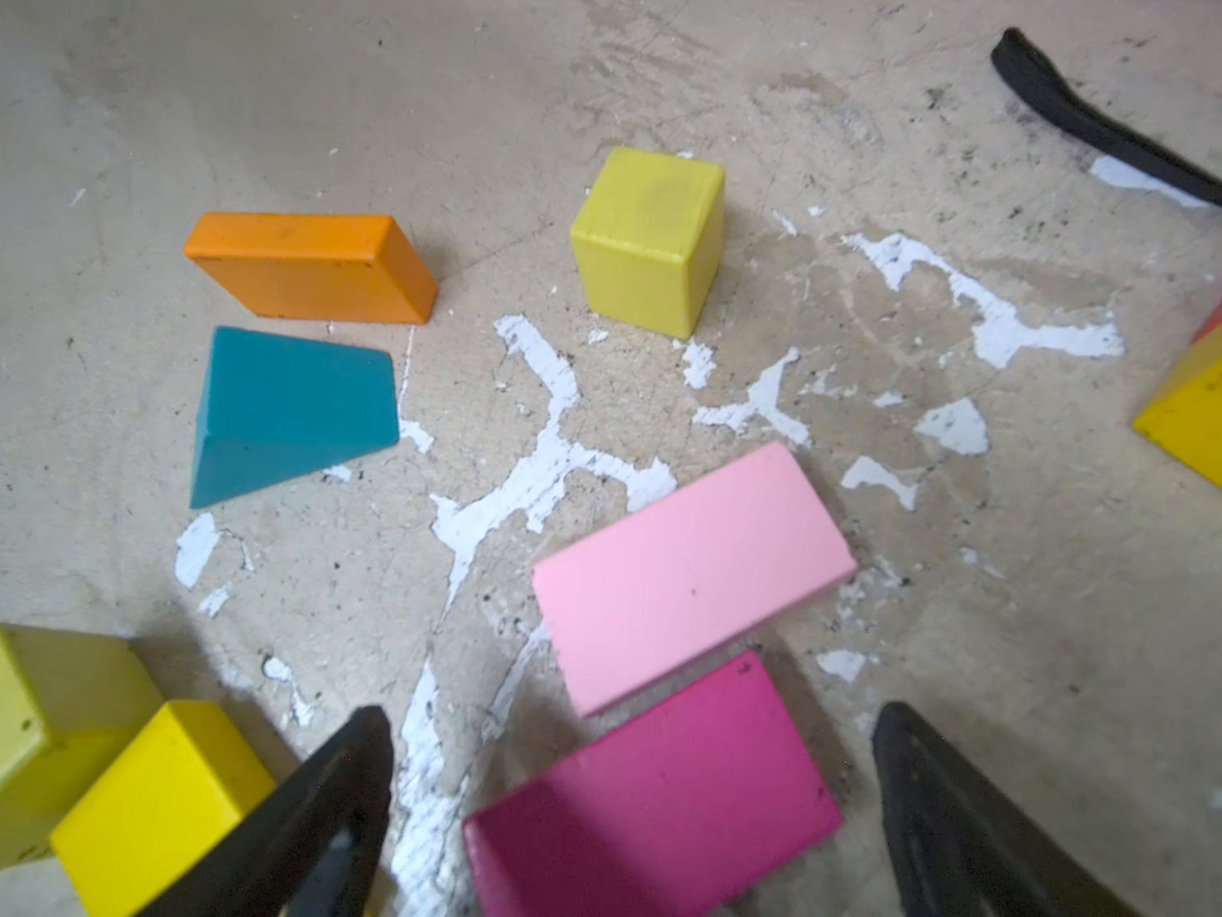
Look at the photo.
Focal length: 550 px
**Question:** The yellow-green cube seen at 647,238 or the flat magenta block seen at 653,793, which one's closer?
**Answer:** flat magenta block

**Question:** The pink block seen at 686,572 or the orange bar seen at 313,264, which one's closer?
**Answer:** pink block

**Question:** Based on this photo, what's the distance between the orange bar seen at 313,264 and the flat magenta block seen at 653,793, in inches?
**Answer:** 5.4

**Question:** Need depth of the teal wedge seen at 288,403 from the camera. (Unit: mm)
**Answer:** 134

